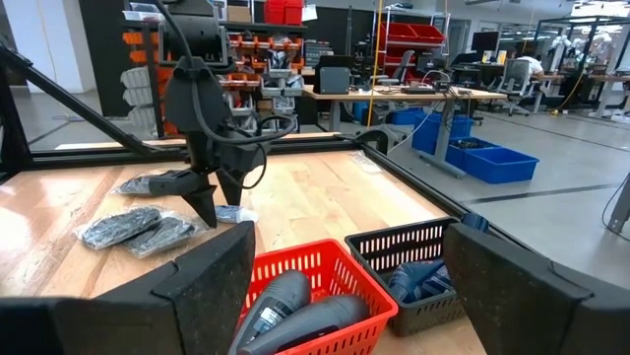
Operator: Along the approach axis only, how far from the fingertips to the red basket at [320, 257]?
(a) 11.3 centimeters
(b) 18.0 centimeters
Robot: (b)
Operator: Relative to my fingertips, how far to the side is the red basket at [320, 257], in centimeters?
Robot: left 0.7 centimeters
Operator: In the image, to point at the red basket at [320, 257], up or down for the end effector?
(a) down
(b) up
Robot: (a)
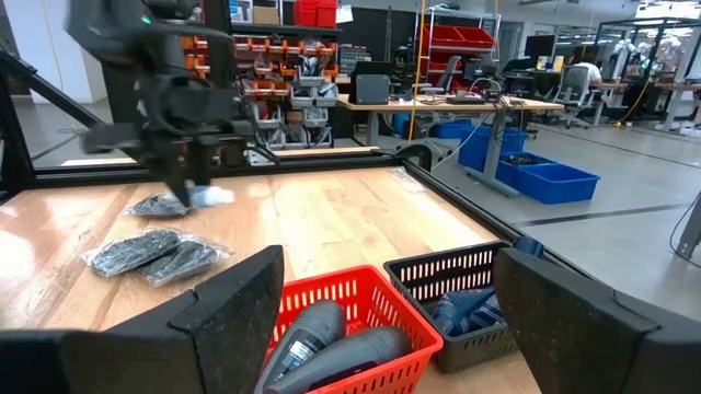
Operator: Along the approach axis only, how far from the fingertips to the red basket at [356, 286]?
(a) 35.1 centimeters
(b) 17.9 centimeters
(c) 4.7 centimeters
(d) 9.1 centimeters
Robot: (b)
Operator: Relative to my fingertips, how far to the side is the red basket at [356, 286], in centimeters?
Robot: left 0.7 centimeters
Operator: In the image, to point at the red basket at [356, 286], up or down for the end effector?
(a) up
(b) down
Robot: (b)
